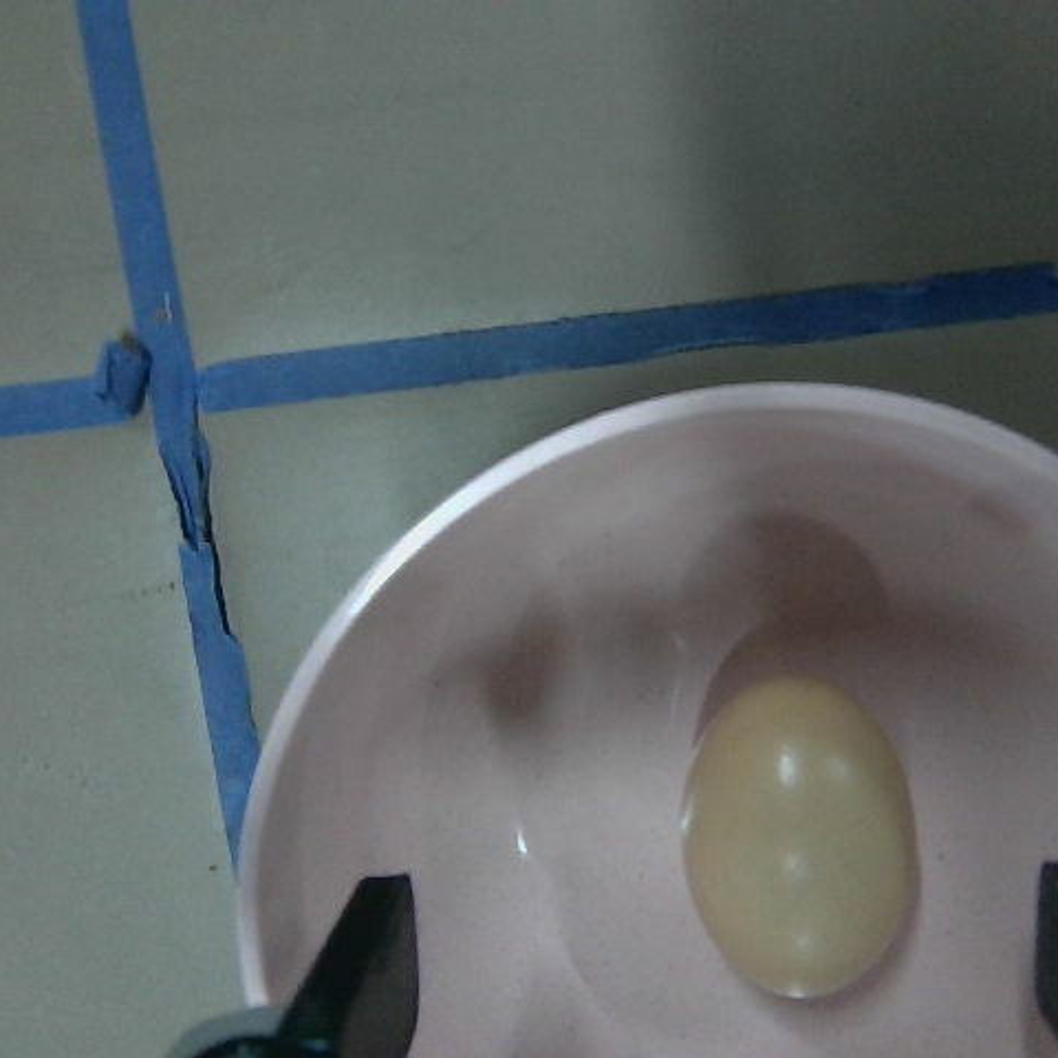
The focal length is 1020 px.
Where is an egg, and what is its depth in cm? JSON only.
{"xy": [796, 805], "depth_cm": 17.5}
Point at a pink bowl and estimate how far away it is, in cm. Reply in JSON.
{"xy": [492, 715], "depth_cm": 19.7}
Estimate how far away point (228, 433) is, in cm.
20.1
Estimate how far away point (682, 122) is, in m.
0.193
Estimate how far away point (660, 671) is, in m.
0.203
